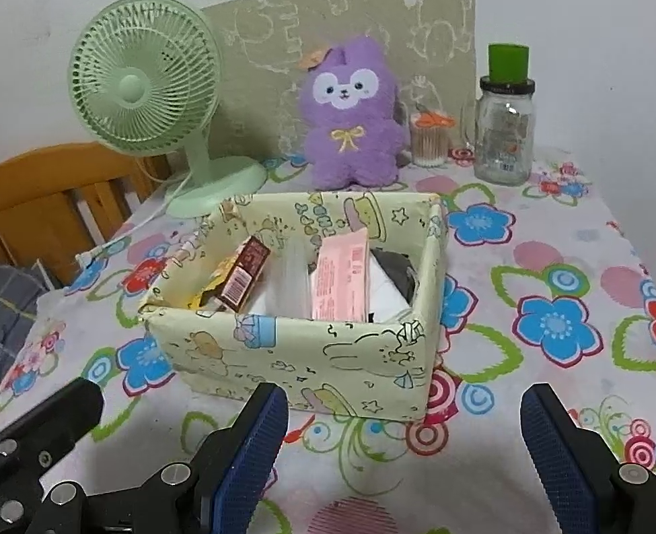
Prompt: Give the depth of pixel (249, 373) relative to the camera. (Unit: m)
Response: 0.265 metres

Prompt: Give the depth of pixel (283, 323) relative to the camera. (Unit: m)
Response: 0.231 metres

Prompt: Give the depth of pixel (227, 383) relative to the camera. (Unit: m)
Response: 0.287 metres

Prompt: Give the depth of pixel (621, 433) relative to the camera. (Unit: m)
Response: 0.218 metres

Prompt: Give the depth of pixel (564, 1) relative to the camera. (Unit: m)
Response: 0.445 metres

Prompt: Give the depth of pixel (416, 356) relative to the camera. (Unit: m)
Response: 0.219 metres

